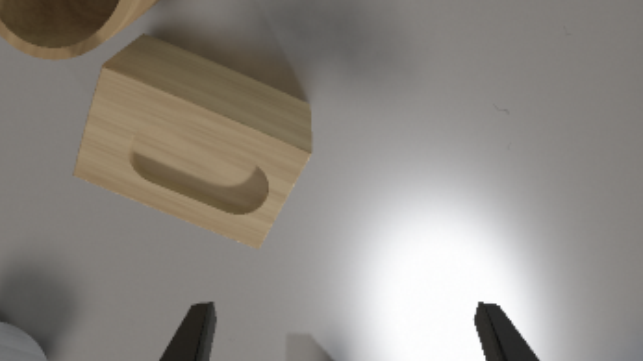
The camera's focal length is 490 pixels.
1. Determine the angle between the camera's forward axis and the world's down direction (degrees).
29 degrees.
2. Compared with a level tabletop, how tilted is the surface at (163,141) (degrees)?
0 degrees.
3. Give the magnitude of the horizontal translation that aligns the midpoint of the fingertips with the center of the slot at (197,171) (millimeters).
46 mm.
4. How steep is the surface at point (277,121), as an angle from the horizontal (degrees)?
90 degrees.
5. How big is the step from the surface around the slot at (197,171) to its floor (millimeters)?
5 mm.
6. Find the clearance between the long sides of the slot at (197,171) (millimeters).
20 mm.
